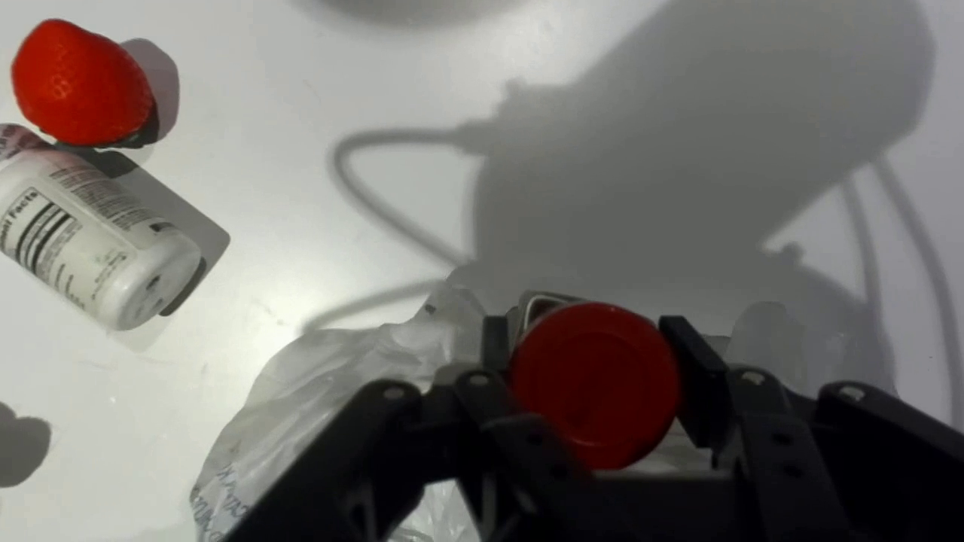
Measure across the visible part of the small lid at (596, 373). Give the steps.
Physical span ≈ 4.2 cm
Edges: (540, 321), (664, 435)
Span in the image = √((664 − 540)² + (435 − 321)²) = 168 px
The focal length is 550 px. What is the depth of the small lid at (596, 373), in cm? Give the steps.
Distance = focal length × physical span / span in the image = 550 × 4.2 / 168 = 13.8 cm
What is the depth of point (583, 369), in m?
0.140
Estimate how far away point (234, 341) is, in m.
0.253
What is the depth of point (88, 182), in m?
0.211
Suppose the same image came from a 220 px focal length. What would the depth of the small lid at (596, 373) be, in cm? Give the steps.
Distance = focal length × physical span / span in the image = 220 × 4.2 / 168 = 5.5 cm
